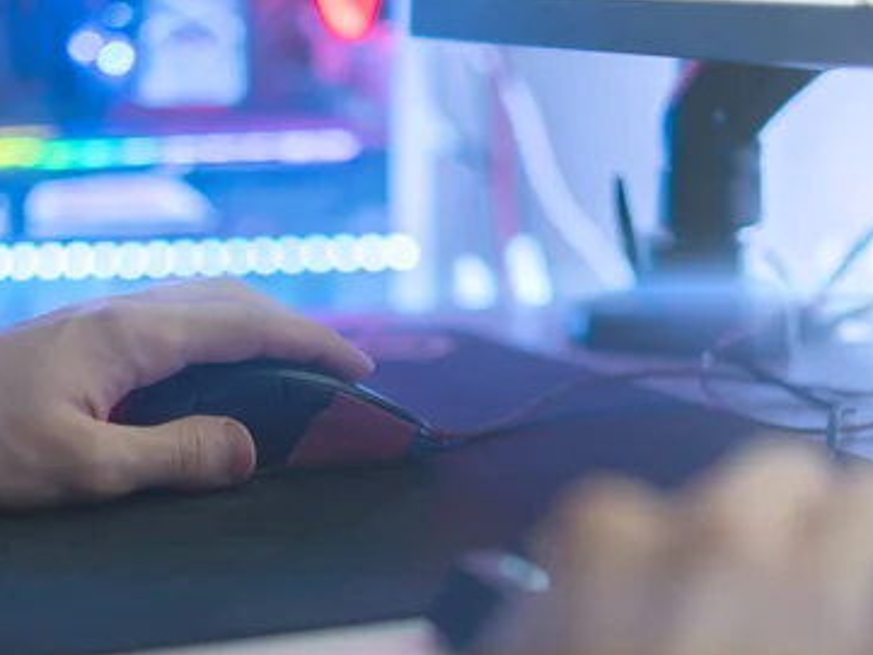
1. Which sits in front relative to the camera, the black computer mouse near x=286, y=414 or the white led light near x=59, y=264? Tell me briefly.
That's the black computer mouse.
